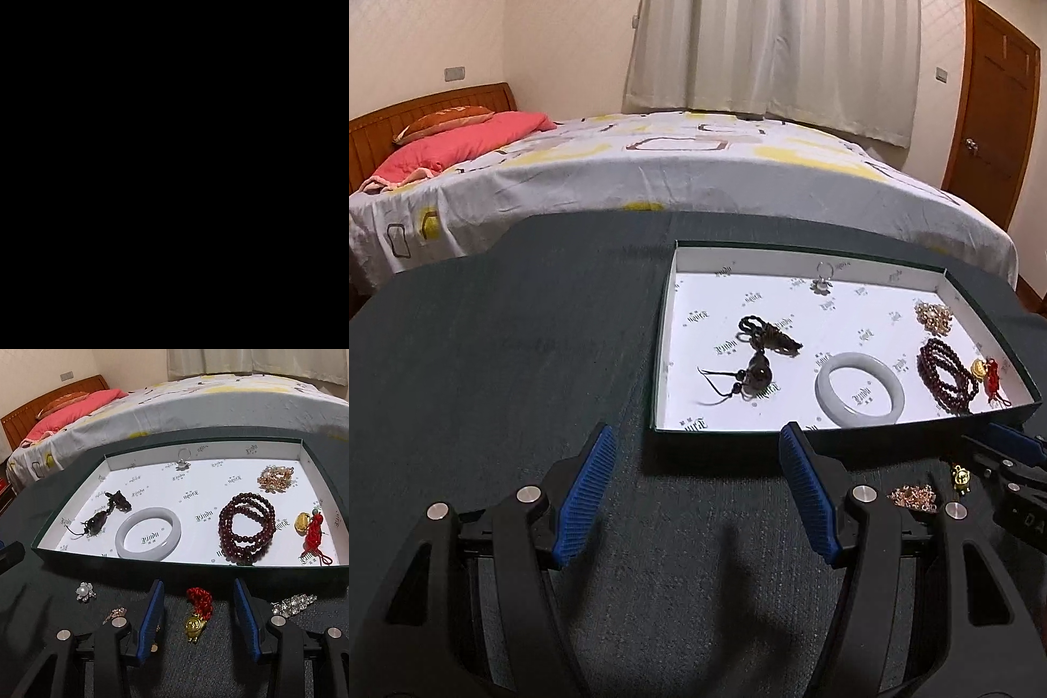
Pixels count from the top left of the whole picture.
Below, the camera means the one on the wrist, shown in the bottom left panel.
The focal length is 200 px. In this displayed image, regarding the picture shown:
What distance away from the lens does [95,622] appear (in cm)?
14.4

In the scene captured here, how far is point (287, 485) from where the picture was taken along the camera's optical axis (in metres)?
0.20

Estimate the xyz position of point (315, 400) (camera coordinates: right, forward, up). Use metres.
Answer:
(0.328, 0.311, 0.315)

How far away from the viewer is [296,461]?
0.767 feet

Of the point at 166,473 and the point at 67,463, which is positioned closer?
the point at 166,473

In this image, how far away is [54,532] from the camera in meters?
0.23

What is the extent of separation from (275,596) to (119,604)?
0.413 ft

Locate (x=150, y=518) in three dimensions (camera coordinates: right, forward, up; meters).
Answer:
(-0.026, 0.216, 0.006)

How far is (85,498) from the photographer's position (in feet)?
0.94

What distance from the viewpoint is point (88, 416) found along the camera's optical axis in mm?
935

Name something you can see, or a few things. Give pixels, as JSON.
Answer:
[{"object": "red knotted cord", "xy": [200, 598]}, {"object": "dark red bead bracelet", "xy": [246, 527]}]

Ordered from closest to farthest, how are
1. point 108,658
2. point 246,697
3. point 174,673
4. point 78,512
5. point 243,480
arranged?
point 108,658
point 246,697
point 174,673
point 243,480
point 78,512

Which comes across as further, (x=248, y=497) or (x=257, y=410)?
(x=257, y=410)

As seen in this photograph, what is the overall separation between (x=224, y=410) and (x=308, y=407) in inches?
8.60

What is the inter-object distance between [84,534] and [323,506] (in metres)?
0.28

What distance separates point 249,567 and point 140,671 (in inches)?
4.17

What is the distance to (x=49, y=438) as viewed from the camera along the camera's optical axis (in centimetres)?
80.4

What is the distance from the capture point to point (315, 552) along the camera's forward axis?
132mm
